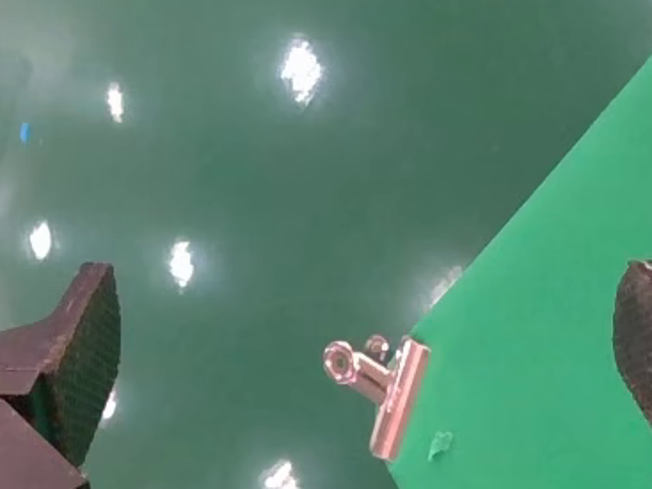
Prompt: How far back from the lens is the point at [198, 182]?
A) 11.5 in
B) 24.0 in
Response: B

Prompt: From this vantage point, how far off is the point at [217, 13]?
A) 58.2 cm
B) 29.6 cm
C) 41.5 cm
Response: A

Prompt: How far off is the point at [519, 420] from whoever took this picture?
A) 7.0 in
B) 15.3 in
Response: B

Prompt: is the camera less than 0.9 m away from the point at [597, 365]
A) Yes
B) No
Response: A

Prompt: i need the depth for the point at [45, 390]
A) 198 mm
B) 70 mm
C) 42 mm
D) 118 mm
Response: D

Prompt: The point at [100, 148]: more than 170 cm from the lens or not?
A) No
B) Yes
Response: A

